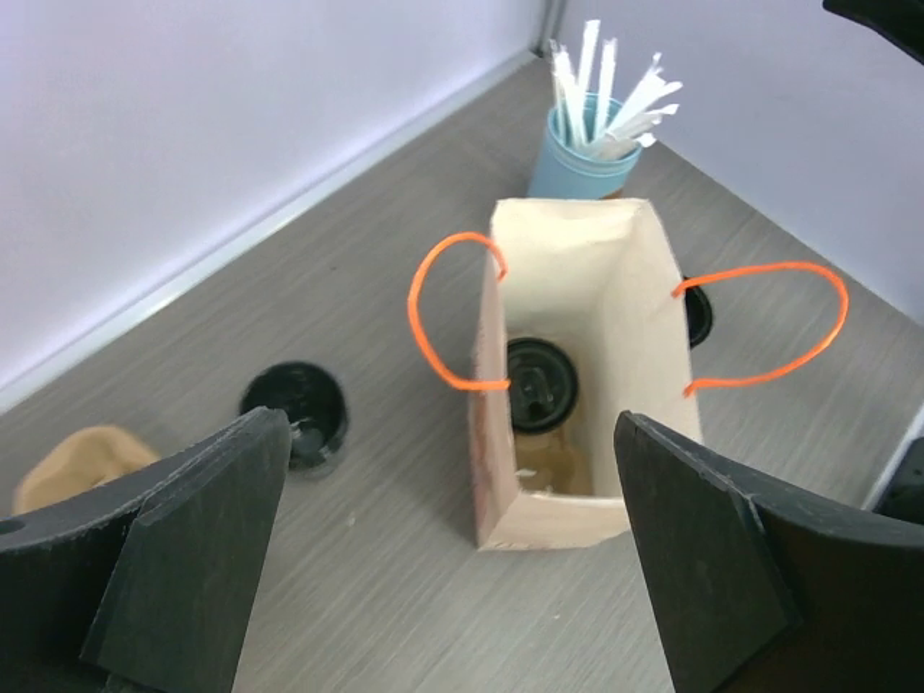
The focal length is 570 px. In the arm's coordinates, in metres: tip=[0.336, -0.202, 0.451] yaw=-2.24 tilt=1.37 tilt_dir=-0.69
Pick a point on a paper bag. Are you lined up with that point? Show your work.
Paper bag: at (582, 275)
Going straight down, the gripper lands at: (422, 587)
Error right in the image ≈ 0.129 m
Error up in the image ≈ 0.233 m
Image right, in the arm's axes = (cos(yaw), sin(yaw)) = (cos(-2.24), sin(-2.24)) = (-0.620, -0.784)
Image up, in the arm's axes = (-sin(yaw), cos(yaw)) = (0.784, -0.620)
Move = error right * image right + error up * image up = 0.129 * (-0.620, -0.784) + 0.233 * (0.784, -0.620) = (0.103, -0.246) m
Goal = tip + move = (0.336, -0.202) + (0.103, -0.246) = (0.439, -0.448) m
Distance to move = sqrt(0.103^2 + (-0.246)^2) = 0.267 m
Lined up (within 0.02 m)? 0.267 >= 0.02, so no
